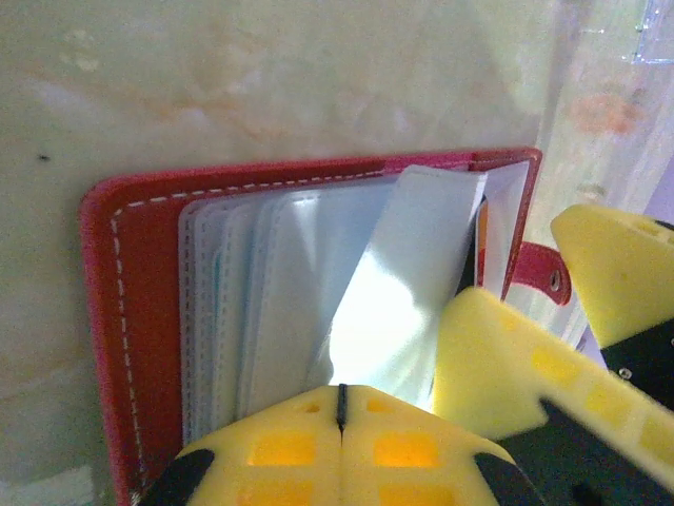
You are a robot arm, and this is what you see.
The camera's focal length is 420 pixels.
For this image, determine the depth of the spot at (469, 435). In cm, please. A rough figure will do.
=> Roughly 7 cm from the viewpoint.
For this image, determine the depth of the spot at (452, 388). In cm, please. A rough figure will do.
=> Roughly 10 cm from the viewpoint.
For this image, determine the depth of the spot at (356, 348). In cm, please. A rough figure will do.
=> Roughly 10 cm from the viewpoint.
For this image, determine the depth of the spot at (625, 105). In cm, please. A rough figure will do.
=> Roughly 24 cm from the viewpoint.
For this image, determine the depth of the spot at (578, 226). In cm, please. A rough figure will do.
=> Roughly 17 cm from the viewpoint.
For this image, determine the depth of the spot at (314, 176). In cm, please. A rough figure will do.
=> Roughly 8 cm from the viewpoint.
